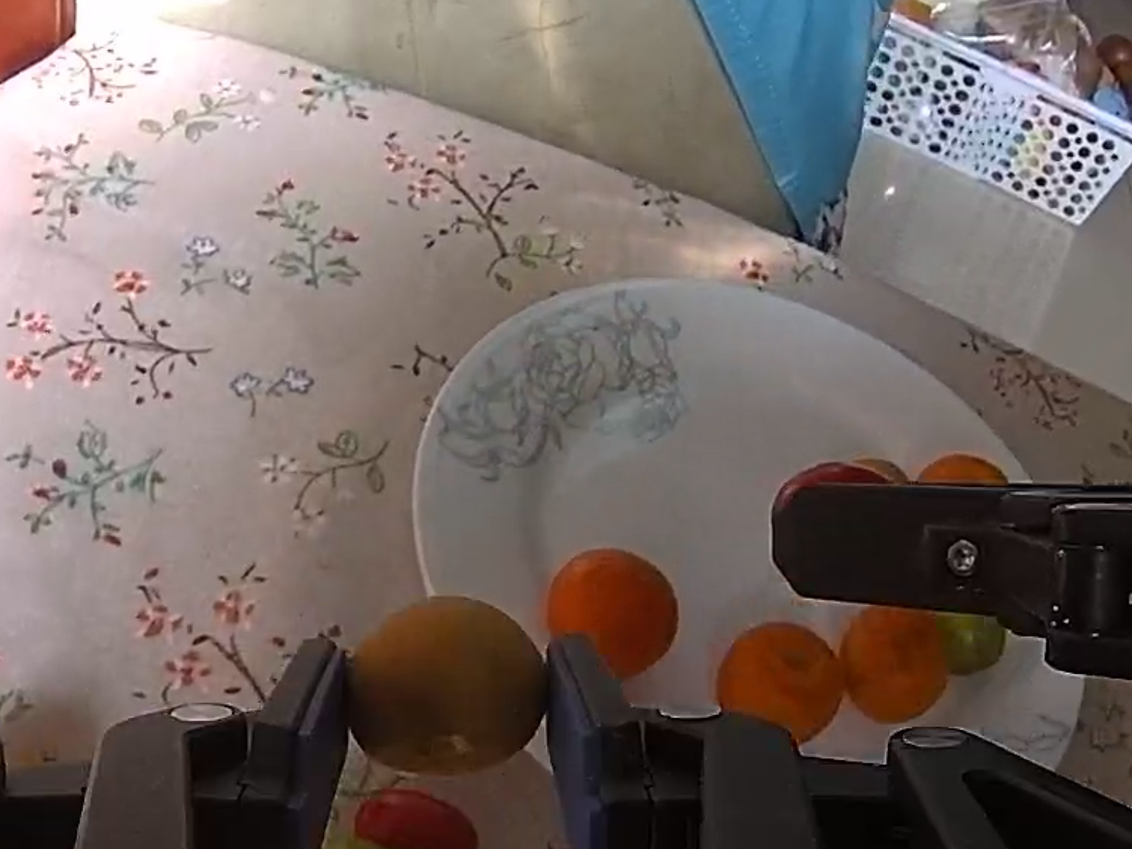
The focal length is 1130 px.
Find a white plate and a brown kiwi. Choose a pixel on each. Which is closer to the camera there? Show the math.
White plate: at (606, 409), depth: about 33.3 cm
Brown kiwi: at (451, 683), depth: about 13.8 cm
Compare the depths: 13.8 < 33.3
Closer: brown kiwi
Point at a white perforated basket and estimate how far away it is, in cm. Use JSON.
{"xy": [1013, 122], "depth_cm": 114.8}
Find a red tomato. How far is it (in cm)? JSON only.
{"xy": [418, 831], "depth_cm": 22.4}
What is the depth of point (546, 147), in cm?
41.8
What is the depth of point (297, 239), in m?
0.366
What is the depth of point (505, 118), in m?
0.427
